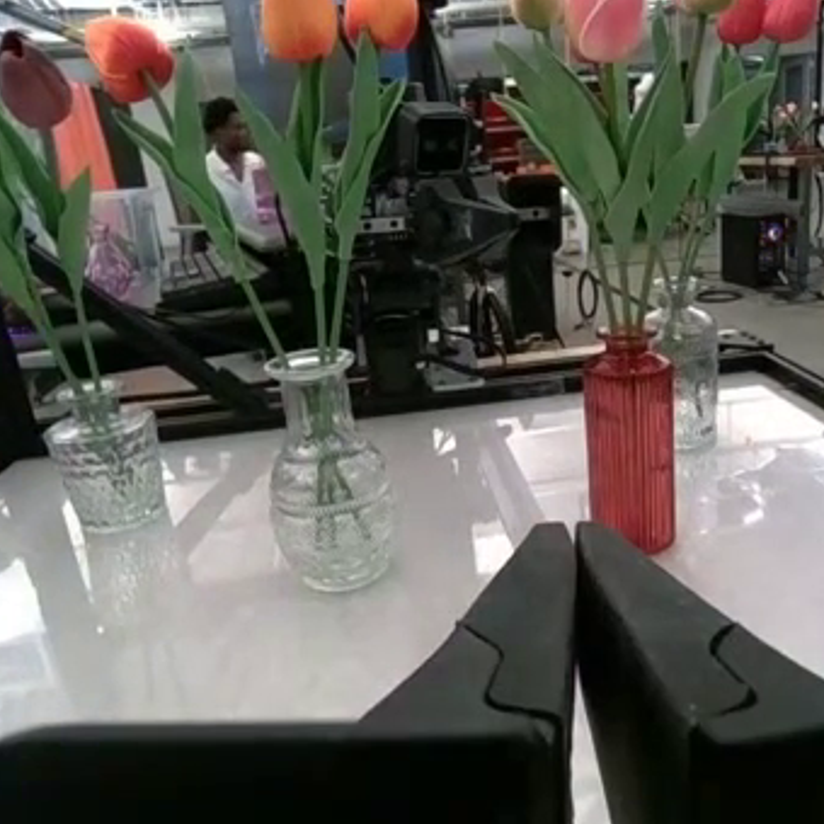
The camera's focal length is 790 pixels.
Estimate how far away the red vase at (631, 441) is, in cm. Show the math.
Actual span ≈ 4.8 cm
Opposite edges: (586, 443), (671, 441)
Span in the image = √((671 − 586)² + (443 − 441)²) = 85 px
Distance = focal length × actual span / span in the image = 790 × 4.8 / 85 = 44.6 cm
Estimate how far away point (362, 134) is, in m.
0.380
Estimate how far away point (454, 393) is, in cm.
78.0
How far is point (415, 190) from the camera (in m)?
0.580
